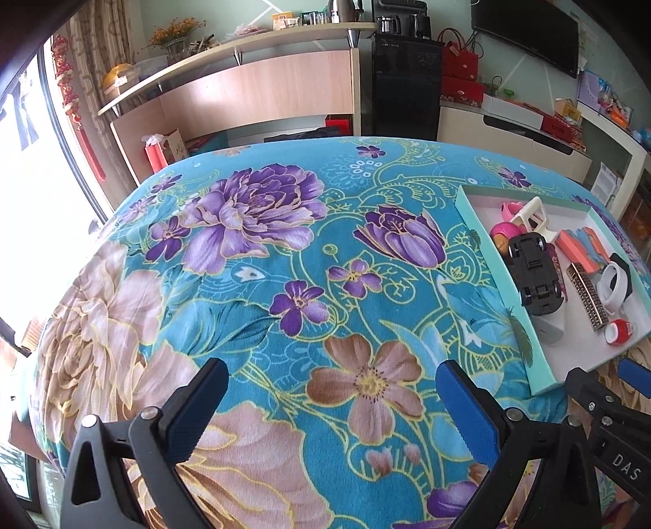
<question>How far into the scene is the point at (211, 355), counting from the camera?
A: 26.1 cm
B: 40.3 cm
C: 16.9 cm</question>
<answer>C: 16.9 cm</answer>
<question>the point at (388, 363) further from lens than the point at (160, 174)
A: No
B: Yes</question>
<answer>A: No</answer>
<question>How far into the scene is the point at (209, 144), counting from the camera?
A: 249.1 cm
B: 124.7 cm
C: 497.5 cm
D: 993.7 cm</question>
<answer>B: 124.7 cm</answer>
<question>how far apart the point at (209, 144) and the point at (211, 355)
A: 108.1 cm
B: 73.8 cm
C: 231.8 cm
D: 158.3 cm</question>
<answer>D: 158.3 cm</answer>
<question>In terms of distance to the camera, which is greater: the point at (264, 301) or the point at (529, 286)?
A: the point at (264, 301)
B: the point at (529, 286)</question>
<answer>A: the point at (264, 301)</answer>
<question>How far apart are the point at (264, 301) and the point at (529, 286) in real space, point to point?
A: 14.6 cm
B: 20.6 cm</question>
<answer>B: 20.6 cm</answer>
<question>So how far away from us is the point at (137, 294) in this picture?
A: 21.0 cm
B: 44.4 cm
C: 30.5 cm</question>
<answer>A: 21.0 cm</answer>
